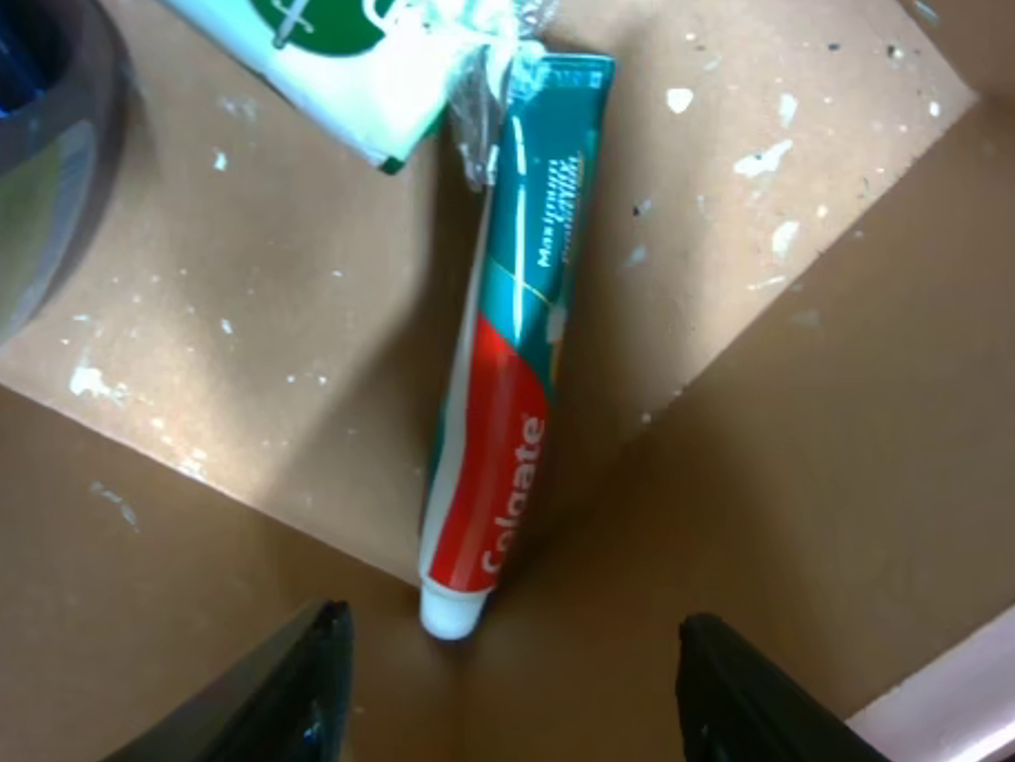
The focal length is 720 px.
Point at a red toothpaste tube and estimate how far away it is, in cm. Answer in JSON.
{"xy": [520, 294], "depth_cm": 13.9}
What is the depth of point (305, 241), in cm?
15.3
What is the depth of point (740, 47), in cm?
14.1
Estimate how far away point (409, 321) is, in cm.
16.4
